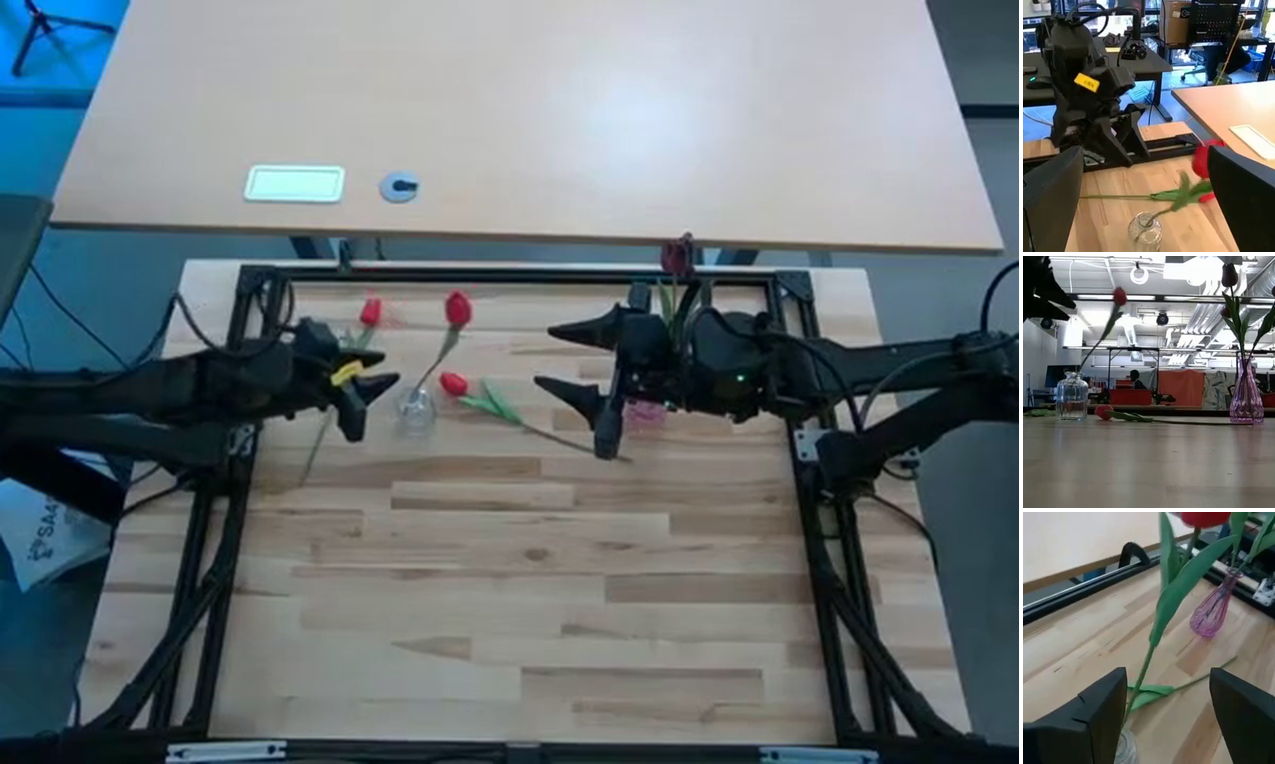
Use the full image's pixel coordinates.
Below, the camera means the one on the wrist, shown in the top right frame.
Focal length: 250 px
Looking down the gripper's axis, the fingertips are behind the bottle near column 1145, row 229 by 0.225 m.
